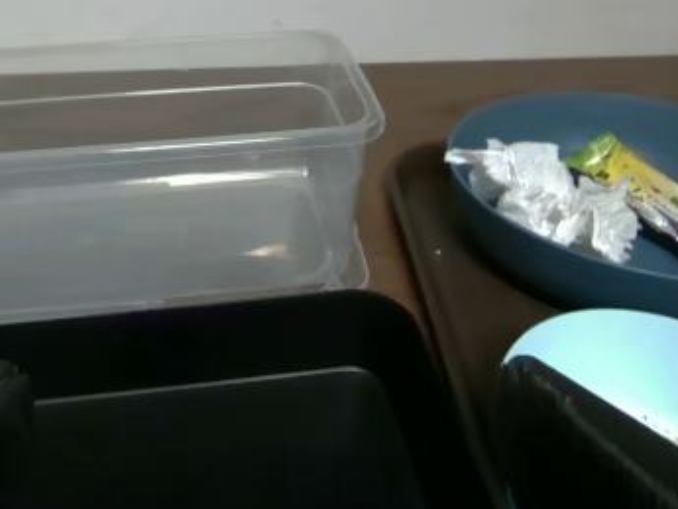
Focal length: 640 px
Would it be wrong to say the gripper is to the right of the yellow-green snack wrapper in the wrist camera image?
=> Yes
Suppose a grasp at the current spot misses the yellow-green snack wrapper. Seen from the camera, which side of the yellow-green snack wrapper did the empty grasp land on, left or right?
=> Left
